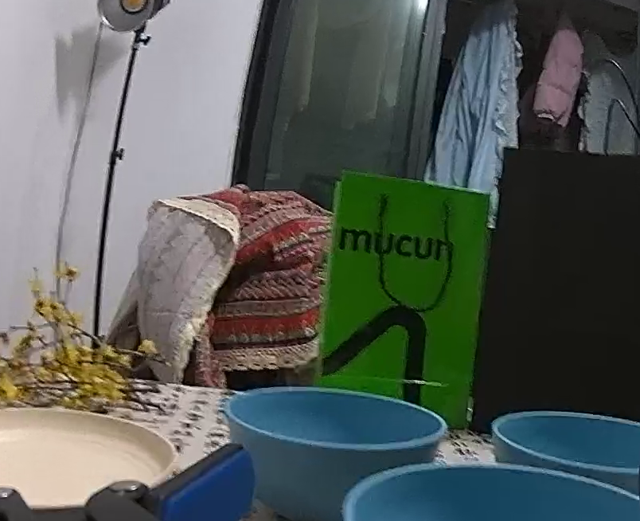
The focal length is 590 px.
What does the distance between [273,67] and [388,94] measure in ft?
1.492

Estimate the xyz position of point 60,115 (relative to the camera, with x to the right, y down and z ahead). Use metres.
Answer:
(-0.912, -0.502, 1.870)

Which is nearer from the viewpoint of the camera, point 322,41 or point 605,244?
point 605,244

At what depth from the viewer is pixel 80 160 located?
1.848 metres

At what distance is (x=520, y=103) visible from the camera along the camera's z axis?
278.7 cm

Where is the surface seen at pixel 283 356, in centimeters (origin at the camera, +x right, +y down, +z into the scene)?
(-7.6, 19.1, 119.1)

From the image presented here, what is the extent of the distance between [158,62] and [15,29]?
0.664 meters

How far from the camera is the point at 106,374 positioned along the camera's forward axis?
0.579 metres

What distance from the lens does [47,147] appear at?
5.930 ft

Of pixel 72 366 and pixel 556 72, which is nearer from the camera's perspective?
pixel 72 366

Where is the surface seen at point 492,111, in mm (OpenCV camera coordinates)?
(800, -723, 2697)

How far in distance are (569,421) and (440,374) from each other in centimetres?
22.9

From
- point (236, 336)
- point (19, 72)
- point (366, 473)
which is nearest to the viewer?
point (366, 473)

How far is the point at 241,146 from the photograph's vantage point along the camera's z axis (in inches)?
84.02

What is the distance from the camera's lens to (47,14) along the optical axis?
5.260 feet

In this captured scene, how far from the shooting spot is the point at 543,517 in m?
0.276

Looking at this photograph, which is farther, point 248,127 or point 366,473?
point 248,127

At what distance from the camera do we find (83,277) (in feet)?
6.037

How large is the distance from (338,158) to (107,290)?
3.162ft

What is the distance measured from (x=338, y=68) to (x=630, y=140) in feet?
5.565

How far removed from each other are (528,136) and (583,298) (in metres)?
2.481

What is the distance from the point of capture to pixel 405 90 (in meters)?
2.210

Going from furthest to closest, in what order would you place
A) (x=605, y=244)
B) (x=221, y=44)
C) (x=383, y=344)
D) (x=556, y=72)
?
(x=556, y=72), (x=221, y=44), (x=383, y=344), (x=605, y=244)
